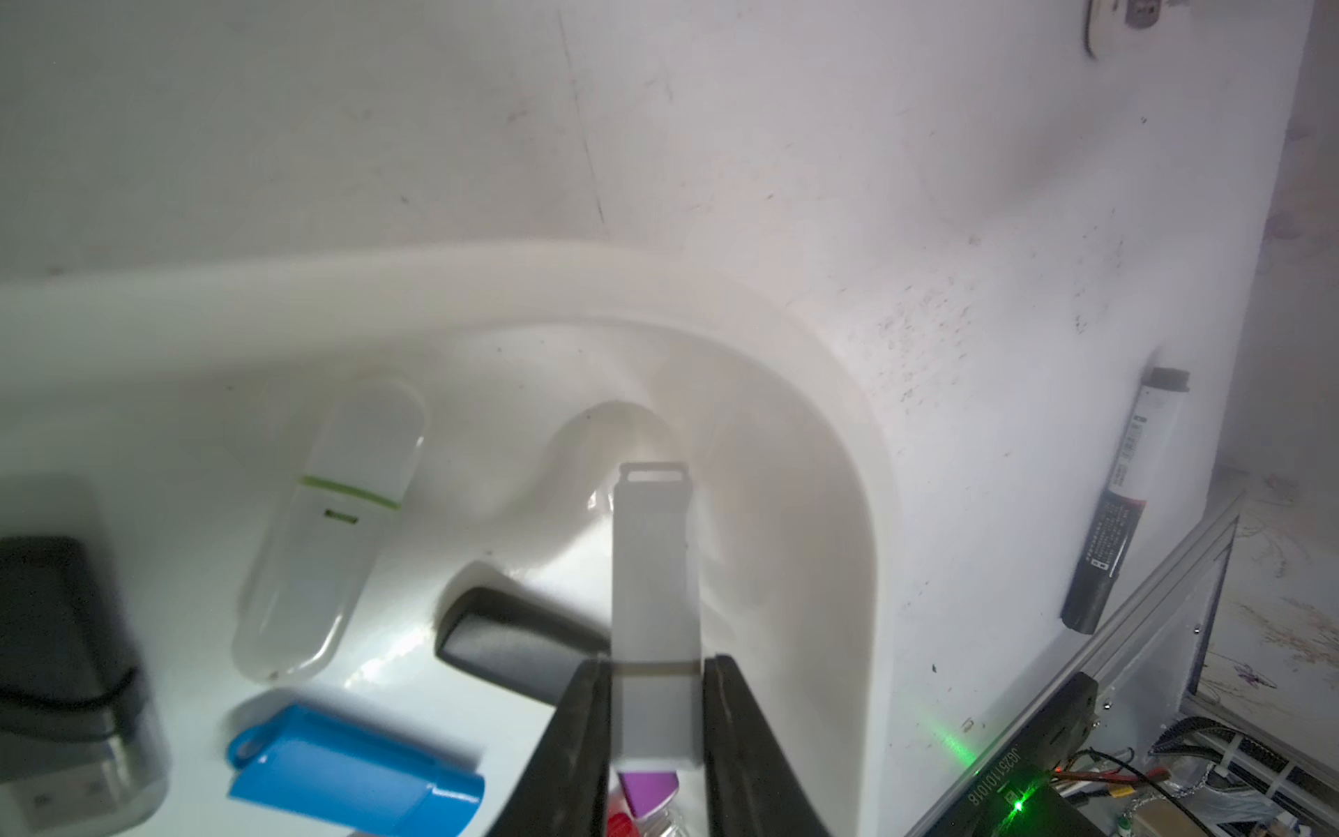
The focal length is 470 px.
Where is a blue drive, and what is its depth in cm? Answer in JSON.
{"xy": [318, 768], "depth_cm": 9.7}
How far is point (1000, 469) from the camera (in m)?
0.203
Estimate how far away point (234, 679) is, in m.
0.093
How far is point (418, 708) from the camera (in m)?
0.114
